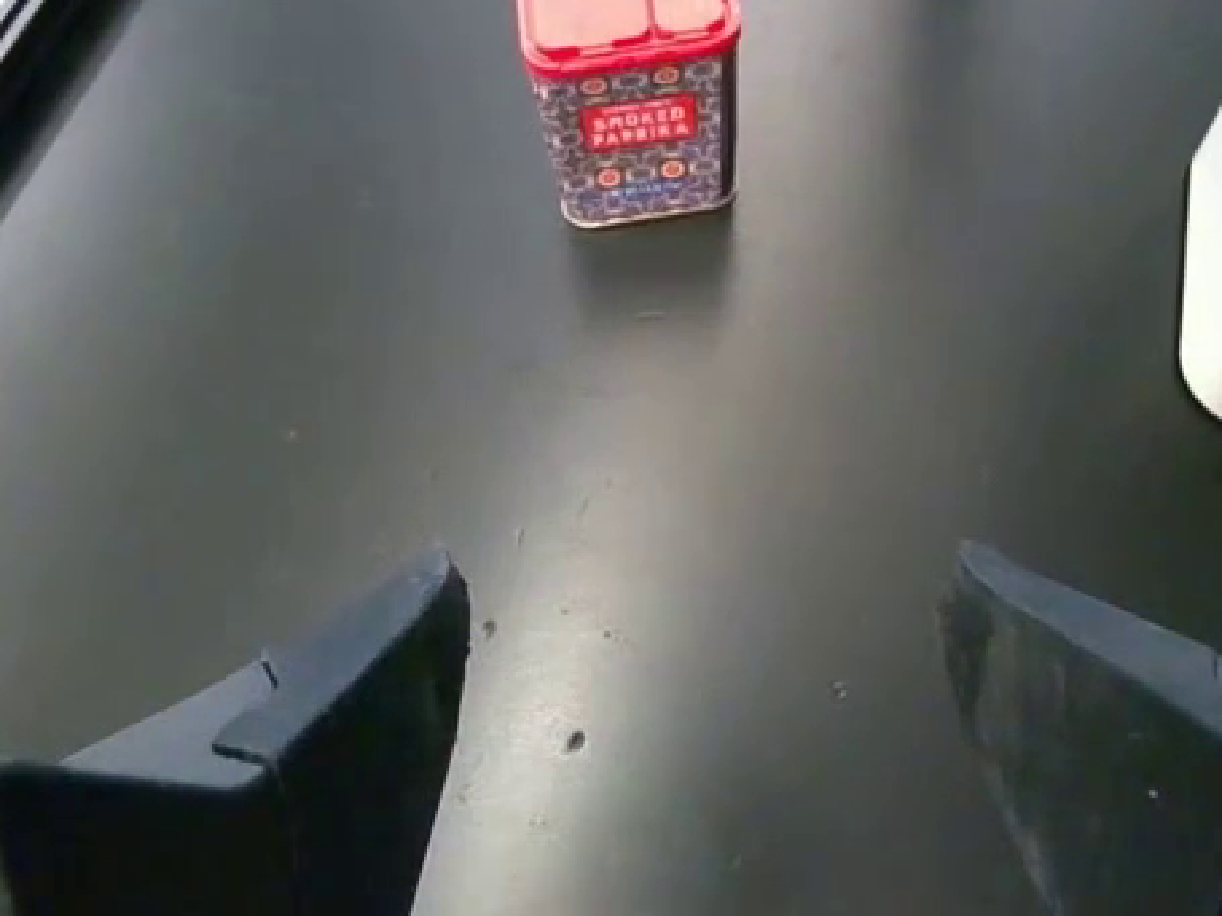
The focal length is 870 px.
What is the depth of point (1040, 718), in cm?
8.4
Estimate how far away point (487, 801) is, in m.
0.257
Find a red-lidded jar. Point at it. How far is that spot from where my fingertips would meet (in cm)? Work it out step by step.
Where the fingertips would meet: at (700, 593), depth ≈ 11.0 cm
Red-lidded jar: at (627, 84), depth ≈ 26.7 cm
Ahead = object depth − fingertip depth = 26.7 − 11.0 = 15.7 cm
Right of the fingertips ≈ -0.8 cm
Down from the fingertips ≈ -12.9 cm
Distance = √(ahead² + right² + down²) = √(15.7² + (-0.8)² + (-12.9)²) = 20.3 cm
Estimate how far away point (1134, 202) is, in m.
0.313
